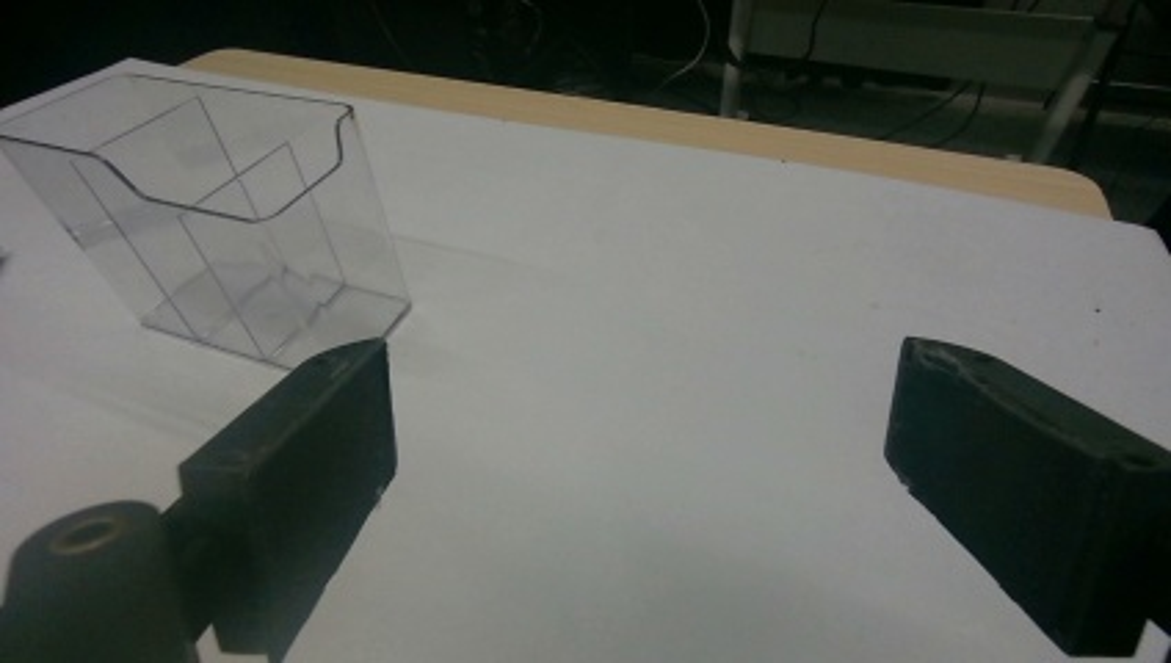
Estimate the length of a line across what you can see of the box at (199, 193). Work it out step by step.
Actual size ≈ 12.3 cm
Edge pixels: (160, 79), (254, 354)
Size in pixels = √((254 − 160)² + (354 − 79)²) = 291 px
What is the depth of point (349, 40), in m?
1.159
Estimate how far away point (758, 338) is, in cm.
27.0
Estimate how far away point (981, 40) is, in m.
1.282
